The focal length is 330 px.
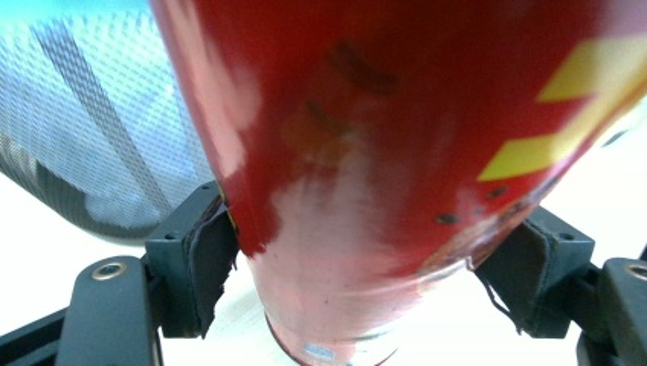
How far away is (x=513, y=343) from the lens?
0.649 ft

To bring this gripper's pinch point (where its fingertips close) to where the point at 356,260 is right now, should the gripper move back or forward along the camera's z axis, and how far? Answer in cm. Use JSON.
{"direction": "back", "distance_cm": 5.2}

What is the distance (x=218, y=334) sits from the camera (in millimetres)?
198

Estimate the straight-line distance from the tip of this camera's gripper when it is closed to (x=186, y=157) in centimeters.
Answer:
10.4

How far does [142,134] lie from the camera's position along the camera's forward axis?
15.7cm

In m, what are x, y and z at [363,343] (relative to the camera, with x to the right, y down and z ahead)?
(0.012, 0.049, 0.100)

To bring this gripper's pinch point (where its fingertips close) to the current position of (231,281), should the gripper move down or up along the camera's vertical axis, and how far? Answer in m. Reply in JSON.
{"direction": "down", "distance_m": 0.057}

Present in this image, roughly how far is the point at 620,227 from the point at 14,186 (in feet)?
1.526

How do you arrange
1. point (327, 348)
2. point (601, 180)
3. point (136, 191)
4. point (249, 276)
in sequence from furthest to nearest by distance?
point (601, 180), point (249, 276), point (136, 191), point (327, 348)

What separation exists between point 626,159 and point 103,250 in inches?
17.10

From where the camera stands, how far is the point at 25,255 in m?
0.223

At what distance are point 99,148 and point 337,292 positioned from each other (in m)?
0.150

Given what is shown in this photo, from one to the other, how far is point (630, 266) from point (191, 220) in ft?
0.303

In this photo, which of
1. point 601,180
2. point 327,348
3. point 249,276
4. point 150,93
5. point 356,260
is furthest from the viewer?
point 601,180

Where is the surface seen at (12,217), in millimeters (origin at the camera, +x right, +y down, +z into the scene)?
(-225, 25, 239)

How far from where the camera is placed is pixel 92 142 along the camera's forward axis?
15.9cm

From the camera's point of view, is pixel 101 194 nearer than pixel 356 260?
No

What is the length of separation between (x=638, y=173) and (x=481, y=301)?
0.204 m

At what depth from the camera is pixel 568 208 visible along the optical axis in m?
0.260

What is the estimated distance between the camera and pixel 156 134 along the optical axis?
0.159 metres

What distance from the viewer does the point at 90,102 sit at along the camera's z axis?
0.472ft

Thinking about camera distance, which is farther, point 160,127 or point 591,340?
point 160,127

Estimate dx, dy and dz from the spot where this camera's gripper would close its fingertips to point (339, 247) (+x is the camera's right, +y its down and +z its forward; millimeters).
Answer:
(-7, 4, -54)

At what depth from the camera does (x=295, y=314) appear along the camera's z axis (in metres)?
0.090

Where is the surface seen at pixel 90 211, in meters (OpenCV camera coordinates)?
(-0.148, 0.018, 0.209)

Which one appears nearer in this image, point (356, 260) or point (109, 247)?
point (356, 260)
